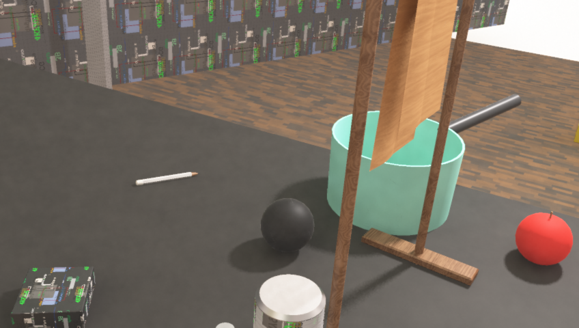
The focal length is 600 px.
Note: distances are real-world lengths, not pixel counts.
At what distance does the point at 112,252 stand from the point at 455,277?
1.492 ft

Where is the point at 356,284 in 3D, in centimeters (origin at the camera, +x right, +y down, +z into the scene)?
(8.5, 15.5, 77.4)

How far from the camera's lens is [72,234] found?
83.0cm

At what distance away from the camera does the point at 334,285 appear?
58.8 centimetres

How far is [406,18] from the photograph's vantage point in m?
0.56

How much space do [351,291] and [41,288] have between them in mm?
369

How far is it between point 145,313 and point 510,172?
95.72 inches

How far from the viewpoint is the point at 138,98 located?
1.29m

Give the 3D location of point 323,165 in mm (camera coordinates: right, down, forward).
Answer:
(60, 3, 1066)

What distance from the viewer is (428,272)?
0.81 metres

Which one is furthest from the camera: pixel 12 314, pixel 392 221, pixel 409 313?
pixel 392 221

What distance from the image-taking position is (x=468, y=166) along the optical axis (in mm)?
2840

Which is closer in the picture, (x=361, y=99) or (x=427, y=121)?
(x=361, y=99)

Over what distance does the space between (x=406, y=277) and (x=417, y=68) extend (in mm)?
332

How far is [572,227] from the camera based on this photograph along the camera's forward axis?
93.4 centimetres

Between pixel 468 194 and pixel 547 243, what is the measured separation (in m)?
0.22

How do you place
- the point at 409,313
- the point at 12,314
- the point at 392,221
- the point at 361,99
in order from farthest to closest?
the point at 392,221
the point at 409,313
the point at 12,314
the point at 361,99

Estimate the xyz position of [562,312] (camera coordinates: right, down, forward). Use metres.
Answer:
(0.341, 0.185, 0.751)

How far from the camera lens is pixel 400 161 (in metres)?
1.04

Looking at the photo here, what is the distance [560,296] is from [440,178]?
217 millimetres

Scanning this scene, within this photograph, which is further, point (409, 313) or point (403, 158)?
point (403, 158)

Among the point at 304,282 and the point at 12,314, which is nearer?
the point at 304,282

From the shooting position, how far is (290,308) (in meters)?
0.54
